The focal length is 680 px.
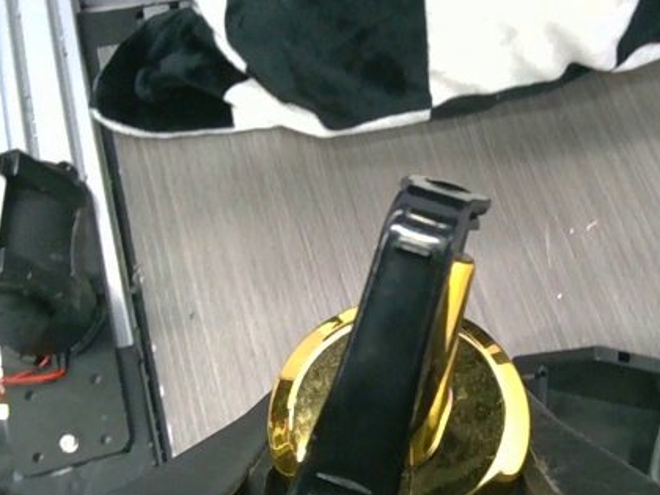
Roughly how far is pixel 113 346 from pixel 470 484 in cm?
39.7

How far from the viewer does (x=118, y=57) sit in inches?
21.50

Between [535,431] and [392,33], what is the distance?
1.215 feet

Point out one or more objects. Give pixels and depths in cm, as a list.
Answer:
- black bin (619, 384): 41.1 cm

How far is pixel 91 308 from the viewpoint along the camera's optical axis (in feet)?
1.460

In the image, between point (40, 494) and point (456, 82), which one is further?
point (456, 82)

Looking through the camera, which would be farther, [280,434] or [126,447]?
[126,447]

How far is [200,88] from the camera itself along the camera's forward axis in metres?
0.531

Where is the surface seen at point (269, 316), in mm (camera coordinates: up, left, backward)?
(-49, 40, -479)

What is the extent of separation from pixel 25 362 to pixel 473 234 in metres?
0.314

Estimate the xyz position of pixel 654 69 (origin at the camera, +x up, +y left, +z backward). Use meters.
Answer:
(0.155, -0.283, -0.572)

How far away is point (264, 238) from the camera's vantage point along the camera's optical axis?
1.652 feet

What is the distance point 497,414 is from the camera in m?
0.100

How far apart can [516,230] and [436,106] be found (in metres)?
0.110

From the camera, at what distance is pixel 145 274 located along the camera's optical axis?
1.608 feet

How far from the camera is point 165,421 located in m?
0.448

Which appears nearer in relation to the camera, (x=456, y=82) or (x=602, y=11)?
(x=602, y=11)

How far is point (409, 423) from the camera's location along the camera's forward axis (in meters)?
0.086
